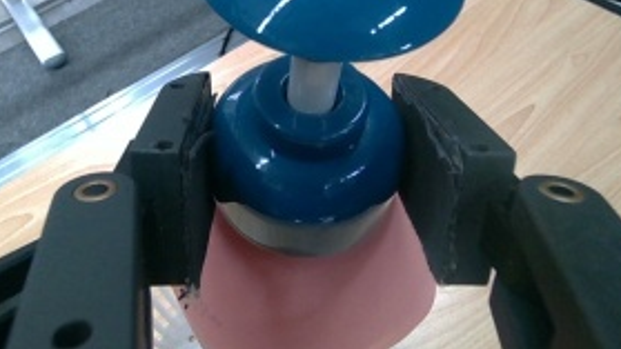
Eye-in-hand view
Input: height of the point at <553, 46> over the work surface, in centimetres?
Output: 0.0 centimetres
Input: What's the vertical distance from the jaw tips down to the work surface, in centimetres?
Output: 22.4 centimetres
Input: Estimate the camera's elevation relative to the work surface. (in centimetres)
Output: 30.6 centimetres
